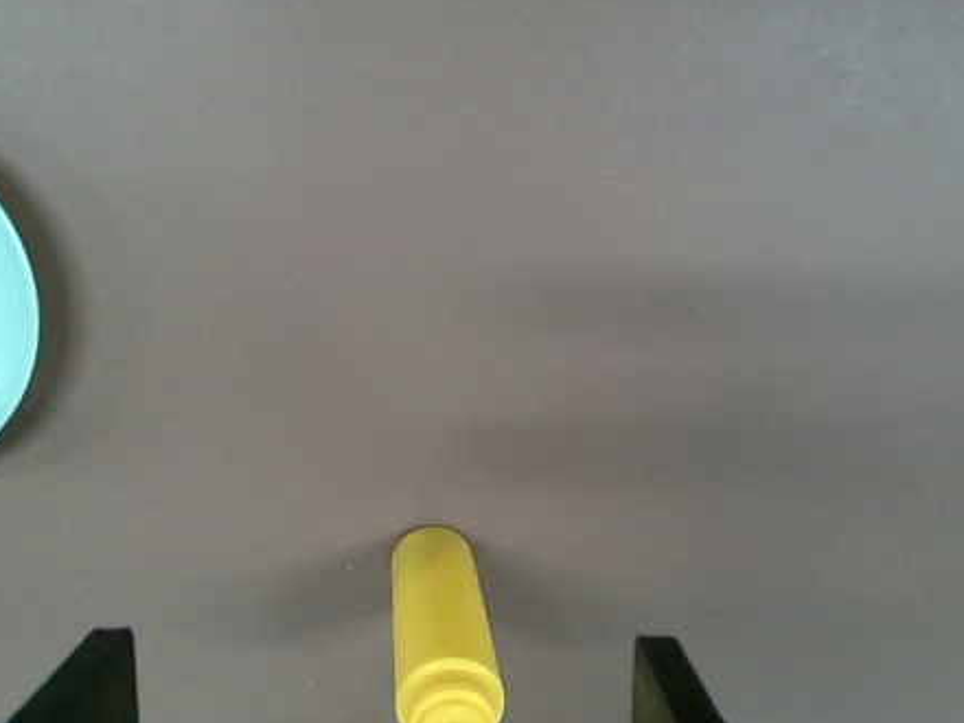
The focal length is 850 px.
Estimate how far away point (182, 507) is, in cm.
48.0
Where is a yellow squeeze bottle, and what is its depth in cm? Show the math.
Position in the image: (450, 697)
Edge pixels: (397, 691), (502, 688)
Apparent size = √((502 - 397)² + (691 - 688)²) = 105 px
Actual size ≈ 4.6 cm
Depth = focal length · actual size / apparent size = 850 · 4.6 / 105 = 37.2 cm
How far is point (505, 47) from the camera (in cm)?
42.9
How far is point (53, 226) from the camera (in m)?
0.436
